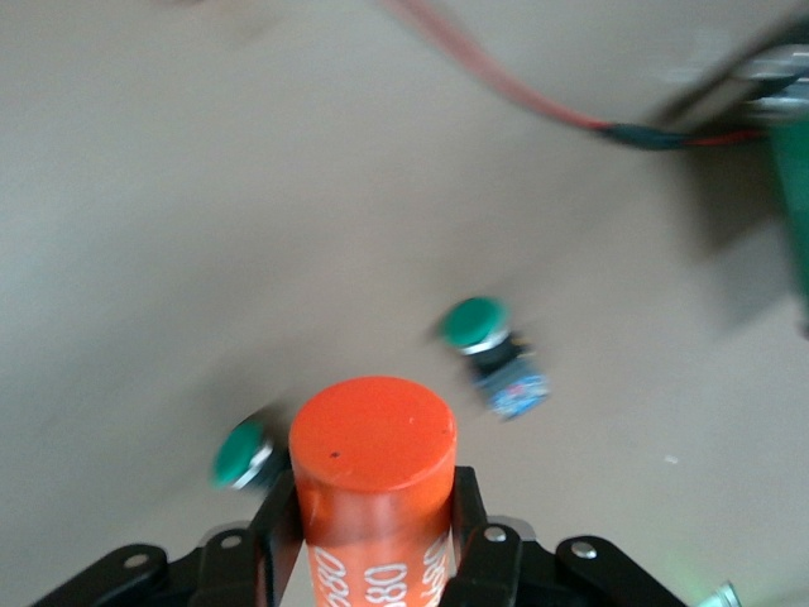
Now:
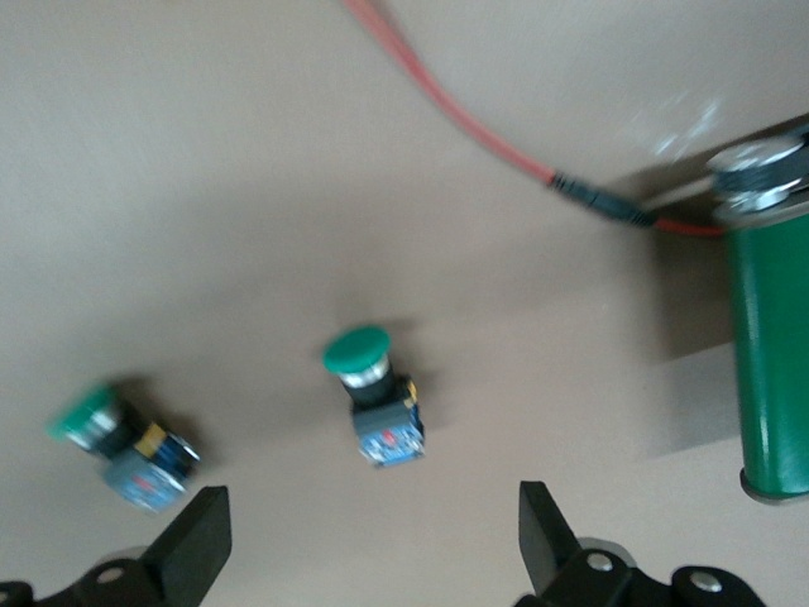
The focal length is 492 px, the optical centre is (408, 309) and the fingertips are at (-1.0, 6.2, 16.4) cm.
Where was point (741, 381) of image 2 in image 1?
[794, 247]
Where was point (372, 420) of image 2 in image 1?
[501, 378]
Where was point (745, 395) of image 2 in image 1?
[799, 257]
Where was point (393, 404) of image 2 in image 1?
[514, 359]
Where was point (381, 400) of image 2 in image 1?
[507, 357]
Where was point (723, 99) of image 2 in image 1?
[710, 26]
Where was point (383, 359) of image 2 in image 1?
[502, 321]
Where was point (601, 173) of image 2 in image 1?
[630, 111]
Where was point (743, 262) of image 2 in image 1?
[777, 153]
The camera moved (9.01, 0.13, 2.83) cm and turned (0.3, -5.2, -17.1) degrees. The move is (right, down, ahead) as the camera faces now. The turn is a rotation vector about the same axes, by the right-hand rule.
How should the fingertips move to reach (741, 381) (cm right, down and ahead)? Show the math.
In image 1: (794, 247)
Lens distortion: small
Without the rotation = (794, 247) rotated by (-0.3, 5.2, 17.1) degrees = (872, 377)
Shift in x = 872 - 741 = 131 px
Pixels from centre = 872 - 408 = 464 px
Depth = (focal length * move right - pixels from centre * move ahead) / shift = (492 * 9.01 - 464 * 2.83) / 131 = (4432.92 - 1313.12) / 131 = 3119.8 / 131 = 23.8 cm
Right of the camera: about 16.3 cm
Down from the camera: about 3.5 cm
From the fingertips = (right, down, depth) - fingertips = (16.3, 3.5, 23.8) - (-1.0, 6.2, 16.4) = (17.3, -2.7, 7.4) cm
Between the fingers? no
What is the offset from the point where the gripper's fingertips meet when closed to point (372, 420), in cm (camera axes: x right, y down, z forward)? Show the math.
In image 1: (501, 378)
Lens distortion: small
Without the rotation = (501, 378) rotated by (-0.3, 5.2, 17.1) degrees = (522, 413)
Shift in x = 522 - 372 = 150 px
Pixels from centre = 522 - 408 = 114 px
Depth = (focal length * move right - pixels from centre * move ahead) / shift = (492 * 9.01 - 114 * 2.83) / 150 = (4432.92 - 322.62) / 150 = 4110.3 / 150 = 27.4 cm
Right of the camera = (x - centre x) * depth / focal length = (372 - 408) * 27.4 / 492 = -2.0 cm
Down from the camera = (y - centre y) * depth / focal length = (420 - 309) * 27.4 / 492 = 6.2 cm
From the fingertips = (right, down, depth) - fingertips = (-2.0, 6.2, 27.4) - (-1.0, 6.2, 16.4) = (-1.0, 0.0, 11.0) cm
Between the fingers? no
